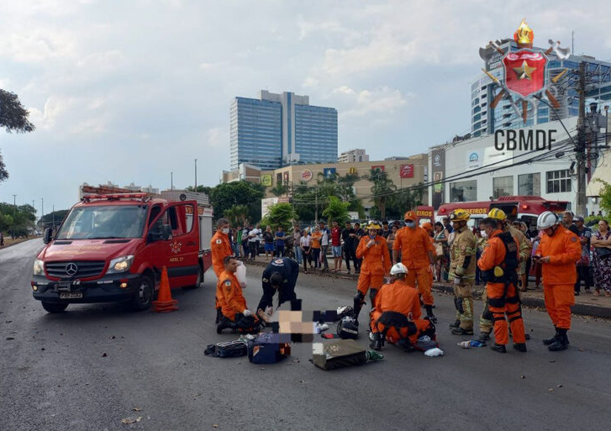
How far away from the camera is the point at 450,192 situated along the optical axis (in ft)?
152

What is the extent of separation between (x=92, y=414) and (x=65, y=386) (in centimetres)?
104

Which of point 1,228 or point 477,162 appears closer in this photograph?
point 477,162

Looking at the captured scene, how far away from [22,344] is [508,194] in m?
38.5

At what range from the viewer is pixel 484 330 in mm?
7020

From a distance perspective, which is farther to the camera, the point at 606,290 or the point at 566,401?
the point at 606,290

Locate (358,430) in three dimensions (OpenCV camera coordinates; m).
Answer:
(0.46, 1.85, 4.21)

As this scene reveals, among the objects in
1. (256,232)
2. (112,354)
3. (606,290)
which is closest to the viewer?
(112,354)

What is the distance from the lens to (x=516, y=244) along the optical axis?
22.4ft

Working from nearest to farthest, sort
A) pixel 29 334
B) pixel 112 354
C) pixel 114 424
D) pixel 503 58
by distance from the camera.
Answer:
pixel 114 424, pixel 112 354, pixel 29 334, pixel 503 58

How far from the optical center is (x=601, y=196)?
1807 centimetres

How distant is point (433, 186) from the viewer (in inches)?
1910

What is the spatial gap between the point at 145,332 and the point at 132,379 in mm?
2516

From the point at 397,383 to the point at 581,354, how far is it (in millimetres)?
2916

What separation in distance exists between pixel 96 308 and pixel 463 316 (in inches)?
293

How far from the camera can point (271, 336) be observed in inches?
256

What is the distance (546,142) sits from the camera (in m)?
37.6

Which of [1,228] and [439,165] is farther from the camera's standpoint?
[1,228]

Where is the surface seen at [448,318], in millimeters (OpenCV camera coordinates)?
(2656, 1922, 9047)

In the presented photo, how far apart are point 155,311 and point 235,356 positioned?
3965mm

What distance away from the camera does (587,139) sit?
19.4m

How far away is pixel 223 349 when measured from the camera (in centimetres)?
655

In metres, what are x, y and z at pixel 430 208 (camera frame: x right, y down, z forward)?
(8.09, -0.43, 31.33)
